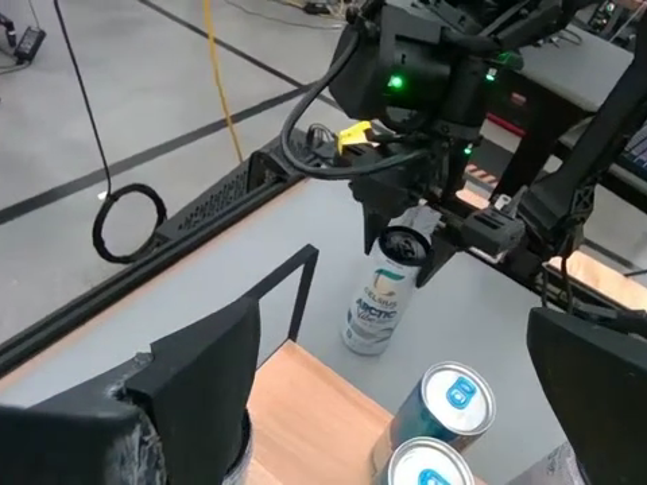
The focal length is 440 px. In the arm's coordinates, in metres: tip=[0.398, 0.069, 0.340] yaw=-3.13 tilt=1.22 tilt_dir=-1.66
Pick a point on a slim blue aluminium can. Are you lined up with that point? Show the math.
Slim blue aluminium can: pixel (448, 410)
Spot straight below the gripper: below the picture
Gap right in the picture ≈ 0.100 m
Gap up in the picture ≈ 0.077 m
Picture right, in the arm's axes = (cos(yaw), sin(yaw)) = (cos(-3.13), sin(-3.13)) = (-1.000, -0.012)
Picture up, in the arm's axes = (-sin(yaw), cos(yaw)) = (0.012, -1.000)
Move = gap right × picture right + gap up × picture up = 0.100 × (-1.000, -0.012) + 0.077 × (0.012, -1.000) = (-0.099, -0.078) m
Goal = tip + move = (0.398, 0.069) + (-0.099, -0.078) = (0.299, -0.009) m
Distance to move = √((-0.099)² + (-0.078)²) = 0.126 m
Lined up (within 0.02 m)? 0.126 ≥ 0.02, so no
